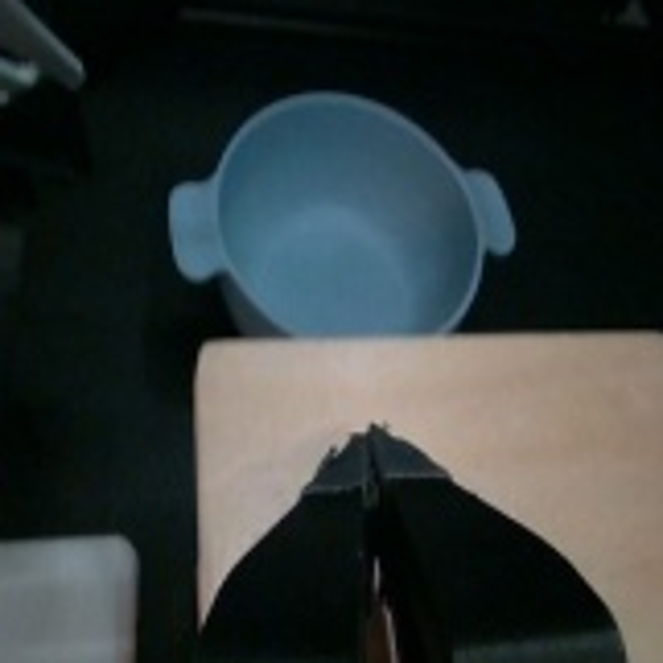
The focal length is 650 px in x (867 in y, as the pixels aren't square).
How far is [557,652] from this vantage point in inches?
2.78

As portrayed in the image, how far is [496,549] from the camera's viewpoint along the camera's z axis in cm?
8.8

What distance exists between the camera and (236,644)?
7.4cm

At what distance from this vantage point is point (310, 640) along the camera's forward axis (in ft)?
0.242

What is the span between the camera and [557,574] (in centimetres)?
8.2

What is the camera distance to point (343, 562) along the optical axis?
8.8cm

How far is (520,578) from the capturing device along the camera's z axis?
8.2 centimetres

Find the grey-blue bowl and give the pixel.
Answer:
(339, 228)
